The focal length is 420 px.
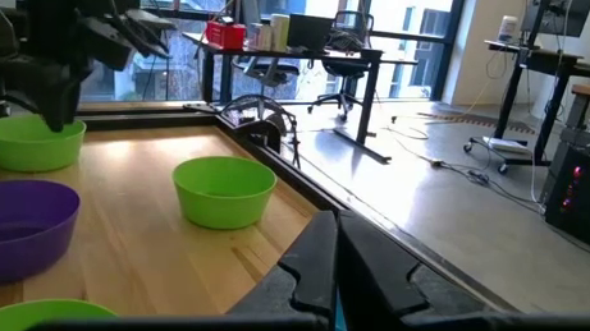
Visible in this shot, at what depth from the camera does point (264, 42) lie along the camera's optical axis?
8.280 ft

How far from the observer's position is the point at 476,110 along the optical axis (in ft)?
17.407

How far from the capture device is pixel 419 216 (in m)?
2.500

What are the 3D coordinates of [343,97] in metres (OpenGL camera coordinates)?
(0.515, 0.718, -4.376)

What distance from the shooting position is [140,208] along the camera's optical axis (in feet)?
1.565

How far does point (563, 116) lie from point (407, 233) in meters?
2.438

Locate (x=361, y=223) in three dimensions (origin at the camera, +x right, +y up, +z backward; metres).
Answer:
(0.016, -0.013, -0.097)

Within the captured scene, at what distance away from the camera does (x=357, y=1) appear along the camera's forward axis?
4342mm

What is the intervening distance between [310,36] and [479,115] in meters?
3.240

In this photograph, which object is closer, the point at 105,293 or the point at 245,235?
the point at 105,293

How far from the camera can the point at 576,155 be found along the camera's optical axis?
2540mm

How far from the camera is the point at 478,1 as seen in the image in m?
4.798

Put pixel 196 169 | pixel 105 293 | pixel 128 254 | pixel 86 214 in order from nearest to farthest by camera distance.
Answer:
1. pixel 105 293
2. pixel 128 254
3. pixel 86 214
4. pixel 196 169

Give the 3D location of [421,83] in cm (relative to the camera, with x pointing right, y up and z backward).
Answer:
(163.1, 105.4, -529.2)

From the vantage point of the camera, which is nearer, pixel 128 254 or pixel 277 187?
pixel 128 254

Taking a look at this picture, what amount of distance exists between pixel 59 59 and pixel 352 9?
4.303m

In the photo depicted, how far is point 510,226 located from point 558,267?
1.346 ft

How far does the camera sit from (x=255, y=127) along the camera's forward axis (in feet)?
2.386

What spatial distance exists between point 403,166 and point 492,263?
1.286 meters

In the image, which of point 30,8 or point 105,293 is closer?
point 105,293

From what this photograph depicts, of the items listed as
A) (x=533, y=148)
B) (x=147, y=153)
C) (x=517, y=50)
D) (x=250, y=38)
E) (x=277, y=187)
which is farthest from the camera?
(x=533, y=148)

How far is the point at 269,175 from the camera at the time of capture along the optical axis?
19.62 inches

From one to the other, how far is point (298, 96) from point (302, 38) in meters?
1.444
